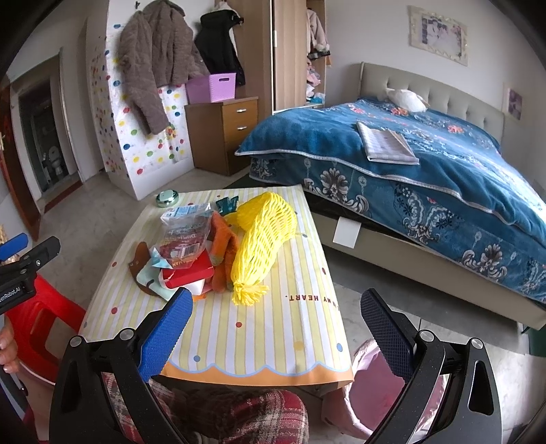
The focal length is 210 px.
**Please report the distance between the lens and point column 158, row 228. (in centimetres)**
44.8

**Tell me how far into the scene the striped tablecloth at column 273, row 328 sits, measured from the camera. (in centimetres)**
27.6

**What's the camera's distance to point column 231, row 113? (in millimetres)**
1293

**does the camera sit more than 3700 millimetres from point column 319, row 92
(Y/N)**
N

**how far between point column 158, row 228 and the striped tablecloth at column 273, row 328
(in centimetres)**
35.6

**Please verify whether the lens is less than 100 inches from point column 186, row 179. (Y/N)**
Y

